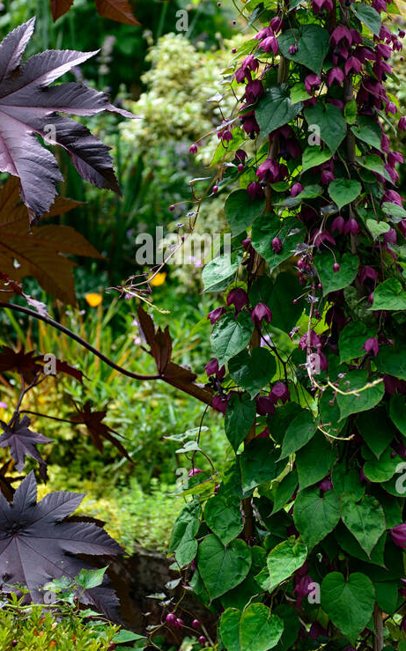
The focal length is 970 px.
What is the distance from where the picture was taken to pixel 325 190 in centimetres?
186

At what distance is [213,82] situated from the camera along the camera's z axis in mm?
4306

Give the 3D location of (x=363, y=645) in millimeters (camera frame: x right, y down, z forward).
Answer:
(345, 689, 2119)

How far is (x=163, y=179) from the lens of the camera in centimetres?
493

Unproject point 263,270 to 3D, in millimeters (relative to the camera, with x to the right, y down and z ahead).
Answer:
(124, -112, 1970)

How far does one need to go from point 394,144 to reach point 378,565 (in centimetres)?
253

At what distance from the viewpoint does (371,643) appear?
2.10m

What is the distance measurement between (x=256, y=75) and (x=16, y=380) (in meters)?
1.85

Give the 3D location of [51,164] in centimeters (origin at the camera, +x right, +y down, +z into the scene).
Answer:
(-28, -30, 180)

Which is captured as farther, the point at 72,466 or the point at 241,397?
the point at 72,466

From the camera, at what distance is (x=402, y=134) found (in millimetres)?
4071

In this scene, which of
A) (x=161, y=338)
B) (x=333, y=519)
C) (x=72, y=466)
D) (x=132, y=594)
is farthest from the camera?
(x=72, y=466)

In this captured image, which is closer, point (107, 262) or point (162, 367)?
point (162, 367)

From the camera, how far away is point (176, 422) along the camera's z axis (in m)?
3.67

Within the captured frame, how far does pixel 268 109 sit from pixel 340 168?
0.18 meters

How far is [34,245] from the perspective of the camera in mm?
2367

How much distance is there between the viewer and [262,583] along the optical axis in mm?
1888

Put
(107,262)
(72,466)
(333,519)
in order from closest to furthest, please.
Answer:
(333,519) < (72,466) < (107,262)

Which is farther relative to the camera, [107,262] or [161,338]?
[107,262]

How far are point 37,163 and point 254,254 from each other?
1.56ft

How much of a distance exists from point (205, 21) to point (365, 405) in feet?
15.3

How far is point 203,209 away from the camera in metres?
4.57

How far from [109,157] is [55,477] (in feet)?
5.83
